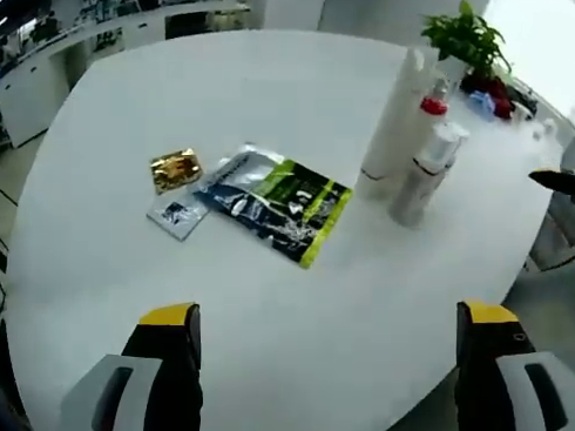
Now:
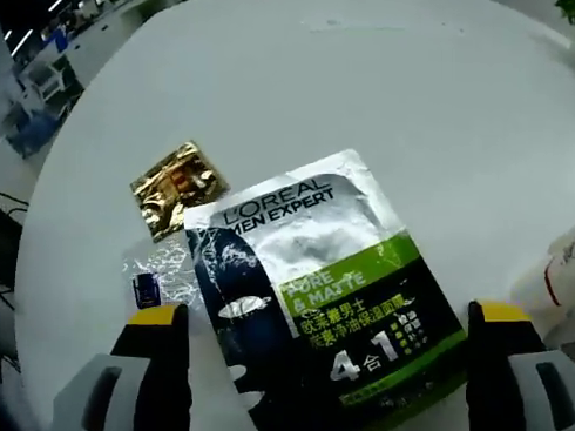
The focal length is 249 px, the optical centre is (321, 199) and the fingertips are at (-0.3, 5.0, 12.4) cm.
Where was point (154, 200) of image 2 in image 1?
[163, 172]
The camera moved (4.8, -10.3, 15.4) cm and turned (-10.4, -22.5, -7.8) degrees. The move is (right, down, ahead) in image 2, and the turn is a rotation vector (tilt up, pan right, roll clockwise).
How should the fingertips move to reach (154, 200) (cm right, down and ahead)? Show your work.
Same point in image 1: (163, 172)
Lens distortion: large, but it mostly cancels out here
Without the rotation = (163, 172) rotated by (10.4, 22.5, 7.8) degrees = (281, 119)
Parallax in x = 281 - 154 = 127 px
Pixels from centre = 281 - 321 = -40 px
Depth = (focal length · move right - pixels from centre · move ahead) / parallax = (249 · 4.8 - (-40) · 15.4) / 127 = (1195.2 - (-616)) / 127 = 1811.2 / 127 = 14.3 cm
Right of the camera ≈ -11.5 cm
Down from the camera ≈ 0.0 cm
Offset = (right, down, depth) - fingertips = (-11.5, 0.0, 14.3) - (-0.3, 5.0, 12.4) = (-11.2, -5.0, 1.9) cm
Between the fingers? no
